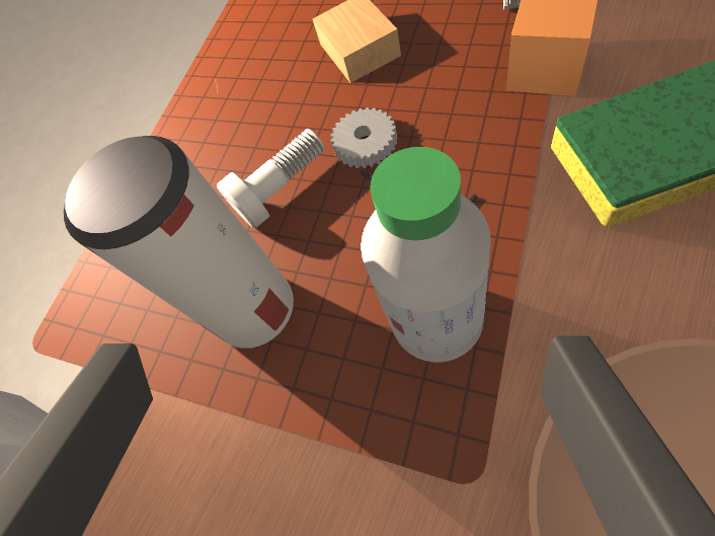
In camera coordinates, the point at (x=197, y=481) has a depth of 25.7 centimetres.
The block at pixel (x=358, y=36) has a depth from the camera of 35.5 centimetres.
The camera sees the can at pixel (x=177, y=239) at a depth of 18.1 centimetres.
